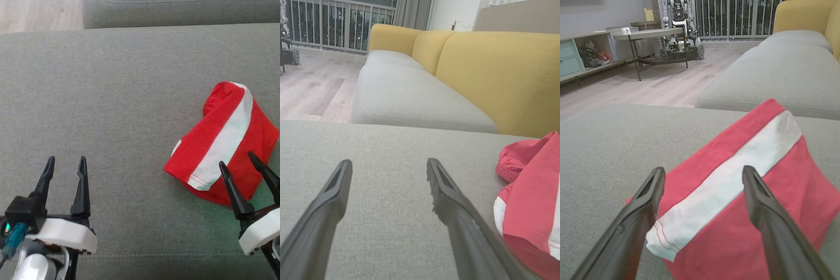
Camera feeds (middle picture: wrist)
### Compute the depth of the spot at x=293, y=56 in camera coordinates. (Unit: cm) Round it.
Roughly 250 centimeters.

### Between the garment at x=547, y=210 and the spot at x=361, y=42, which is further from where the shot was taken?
The spot at x=361, y=42.

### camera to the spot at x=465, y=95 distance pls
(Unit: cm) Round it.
Roughly 117 centimeters.

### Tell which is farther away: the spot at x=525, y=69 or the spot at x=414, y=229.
The spot at x=525, y=69.

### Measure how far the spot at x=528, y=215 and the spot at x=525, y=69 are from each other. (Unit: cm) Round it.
Roughly 70 centimeters.

